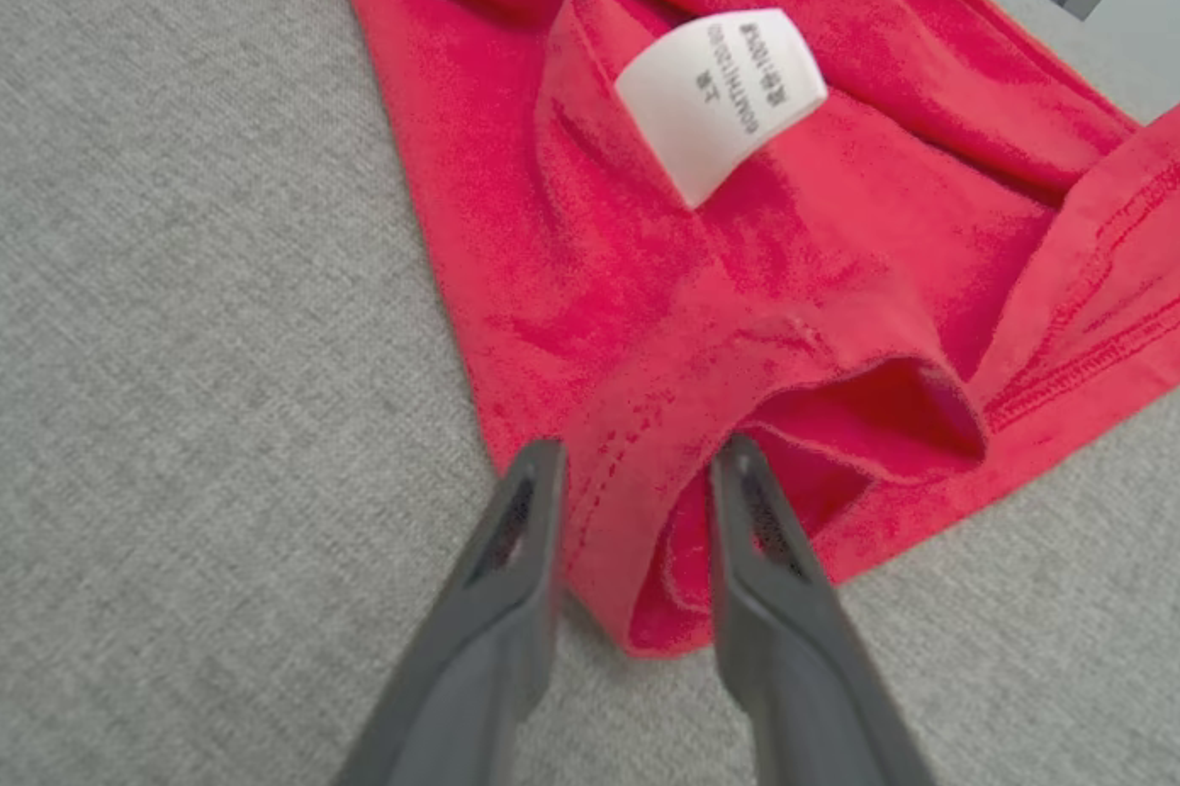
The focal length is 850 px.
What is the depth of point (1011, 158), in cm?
18.4
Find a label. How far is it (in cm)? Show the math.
Location: (717, 90)
Endpoints: (651, 145), (794, 26)
Size in the image = √((794 - 651)² + (145 - 26)²) = 186 px
Actual size ≈ 2.8 cm
Distance = focal length × actual size / size in the image = 850 × 2.8 / 186 = 12.8 cm
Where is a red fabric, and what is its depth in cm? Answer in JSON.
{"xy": [982, 255], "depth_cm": 17.3}
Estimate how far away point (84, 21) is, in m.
0.154
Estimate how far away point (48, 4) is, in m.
0.154
